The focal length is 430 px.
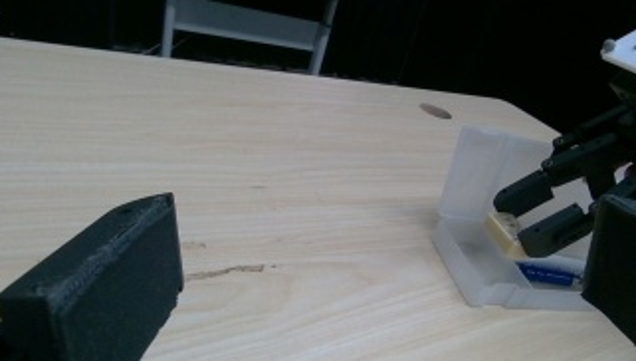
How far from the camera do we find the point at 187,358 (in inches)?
7.91

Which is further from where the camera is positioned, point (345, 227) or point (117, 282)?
point (345, 227)

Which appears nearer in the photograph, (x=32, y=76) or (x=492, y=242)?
(x=492, y=242)

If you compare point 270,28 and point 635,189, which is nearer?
point 635,189

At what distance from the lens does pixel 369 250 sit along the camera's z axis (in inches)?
11.84

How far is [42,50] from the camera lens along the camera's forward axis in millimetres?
440

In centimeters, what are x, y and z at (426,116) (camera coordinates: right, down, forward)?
(14.8, -8.7, 57.3)

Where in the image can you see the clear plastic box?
(484, 240)

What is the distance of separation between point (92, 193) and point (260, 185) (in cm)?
11.3

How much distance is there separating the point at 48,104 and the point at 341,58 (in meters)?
2.162

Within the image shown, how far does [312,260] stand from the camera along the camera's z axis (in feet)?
0.912

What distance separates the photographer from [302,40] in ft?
6.374

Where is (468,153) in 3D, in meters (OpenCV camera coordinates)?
(0.112, -0.020, 0.314)

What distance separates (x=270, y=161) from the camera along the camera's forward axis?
1.209ft

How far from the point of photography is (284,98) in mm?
494

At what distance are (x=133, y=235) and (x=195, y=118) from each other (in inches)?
13.43

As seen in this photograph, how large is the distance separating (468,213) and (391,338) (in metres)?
0.138

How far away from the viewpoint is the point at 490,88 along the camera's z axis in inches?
56.21
